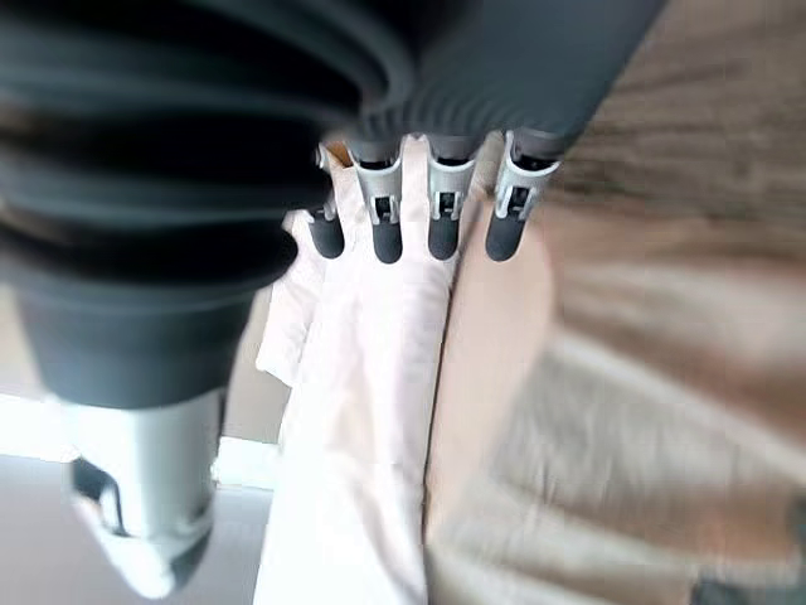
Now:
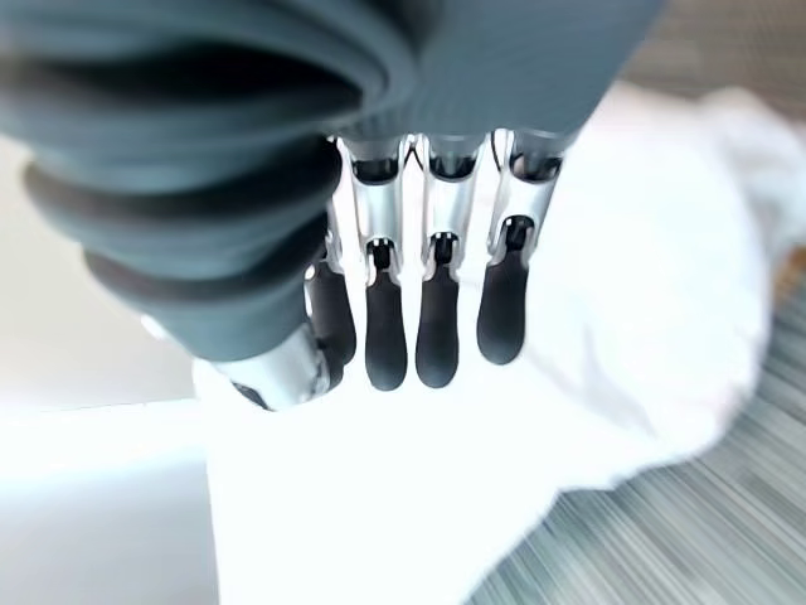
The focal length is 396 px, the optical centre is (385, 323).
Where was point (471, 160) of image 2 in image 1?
on the gripper
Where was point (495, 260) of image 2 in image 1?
moved
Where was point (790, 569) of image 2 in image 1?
out of view
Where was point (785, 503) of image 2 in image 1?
out of view
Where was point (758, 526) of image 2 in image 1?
out of view
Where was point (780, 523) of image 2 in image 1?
out of view
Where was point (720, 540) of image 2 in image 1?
out of view
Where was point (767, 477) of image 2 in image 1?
out of view
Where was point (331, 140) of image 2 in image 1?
on the gripper
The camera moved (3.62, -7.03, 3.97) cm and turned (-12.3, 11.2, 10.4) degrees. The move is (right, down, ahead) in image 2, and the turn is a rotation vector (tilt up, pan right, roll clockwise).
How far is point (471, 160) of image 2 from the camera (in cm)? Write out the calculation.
In image 1: it moves with the camera, so can't triangulate
Estimated depth: about 11.0 cm
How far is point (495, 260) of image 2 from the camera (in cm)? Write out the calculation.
In image 1: it moved, so can't triangulate
Estimated depth: about 12.4 cm
